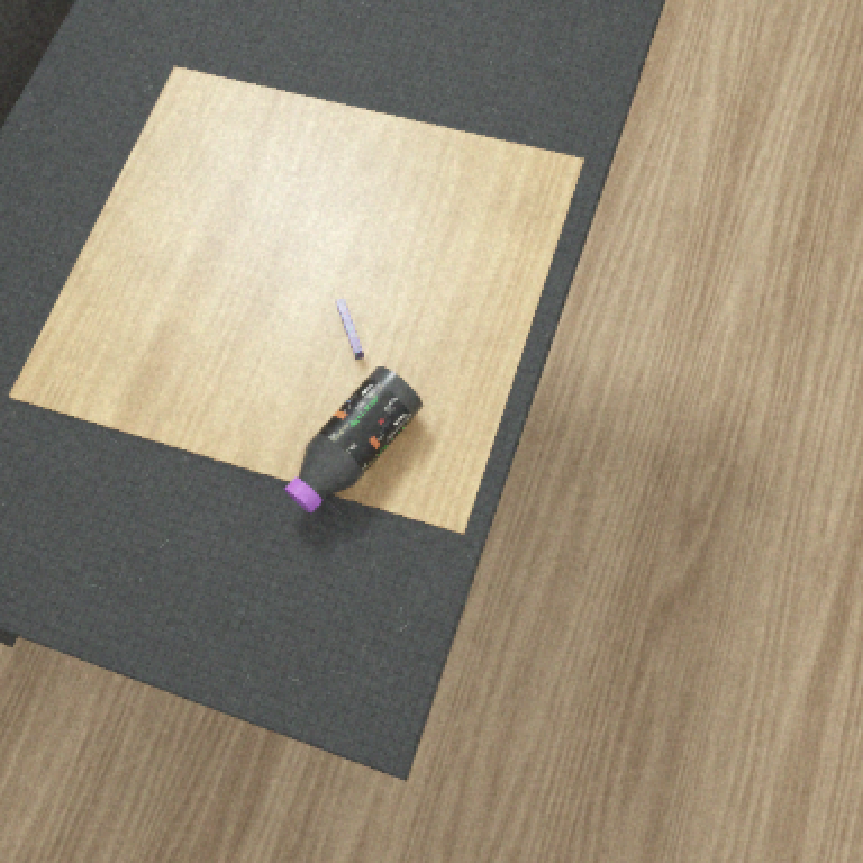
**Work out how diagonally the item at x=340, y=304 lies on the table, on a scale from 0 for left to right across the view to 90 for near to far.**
71 degrees.

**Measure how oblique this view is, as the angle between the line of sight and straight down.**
21 degrees.

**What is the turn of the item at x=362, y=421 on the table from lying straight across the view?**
51 degrees.

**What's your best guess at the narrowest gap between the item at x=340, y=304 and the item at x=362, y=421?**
1.1 inches.

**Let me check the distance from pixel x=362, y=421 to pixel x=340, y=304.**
5.4 inches.

